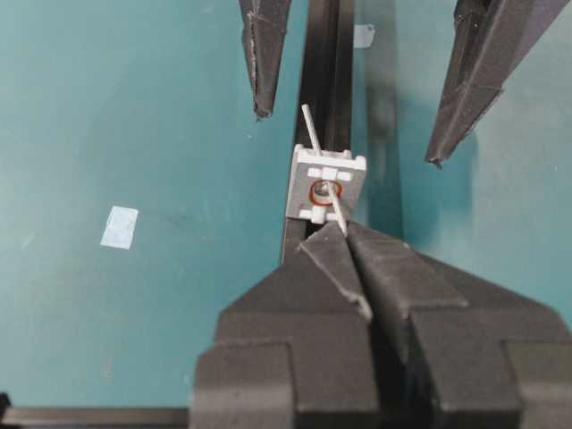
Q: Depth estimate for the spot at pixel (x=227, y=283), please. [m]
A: 0.206 meters
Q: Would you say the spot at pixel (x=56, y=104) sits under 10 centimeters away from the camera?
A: No
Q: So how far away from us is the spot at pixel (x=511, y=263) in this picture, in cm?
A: 22.2 centimeters
